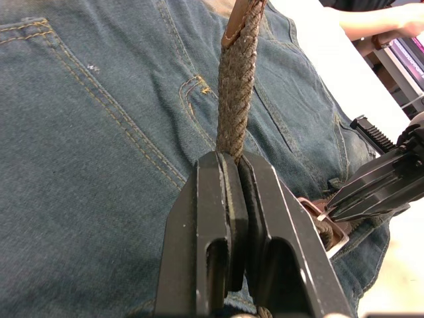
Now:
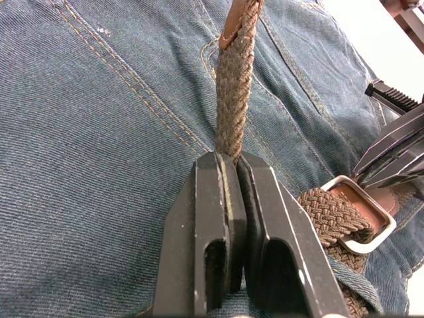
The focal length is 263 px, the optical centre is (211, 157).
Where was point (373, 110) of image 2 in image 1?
[336, 142]
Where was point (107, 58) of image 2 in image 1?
[95, 93]
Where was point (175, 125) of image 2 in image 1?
[153, 155]
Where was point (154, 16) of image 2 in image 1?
[139, 55]
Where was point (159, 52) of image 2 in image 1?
[142, 89]
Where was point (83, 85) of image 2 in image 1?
[72, 117]
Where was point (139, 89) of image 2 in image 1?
[122, 122]
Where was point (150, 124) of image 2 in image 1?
[130, 153]
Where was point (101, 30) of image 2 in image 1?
[91, 67]
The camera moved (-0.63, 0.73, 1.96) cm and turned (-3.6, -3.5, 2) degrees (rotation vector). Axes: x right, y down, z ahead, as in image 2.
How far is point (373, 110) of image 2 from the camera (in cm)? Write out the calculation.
In image 1: (336, 142)
Lens distortion: small
With the camera's turn undone = (336, 142) rotated by (3.6, 3.5, -2) degrees = (356, 120)
Disparity in x = 356 − 373 = -17 px
Pixels from centre = 356 − 211 = 145 px
Depth = (focal length × move right − pixels from centre × move ahead) ÷ disparity = (263 × (-0.63) − 145 × 1.96) ÷ (-17) = (-165.69 − 284.2) ÷ (-17) = -449.89 ÷ (-17) = 26.5 cm
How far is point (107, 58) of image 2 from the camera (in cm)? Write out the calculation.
In image 1: (95, 93)
Lens distortion: small
With the camera's turn undone = (95, 93) rotated by (3.6, 3.5, -2) degrees = (110, 81)
Disparity in y = 81 − 58 = 23 px
Pixels from centre = 81 − 157 = -76 px
Depth = (focal length × move down − pixels from centre × move ahead) ÷ disparity = (263 × 0.73 − (-76) × 1.96) ÷ 23 = (191.99 − (-148.96)) ÷ 23 = 340.95 ÷ 23 = 14.8 cm
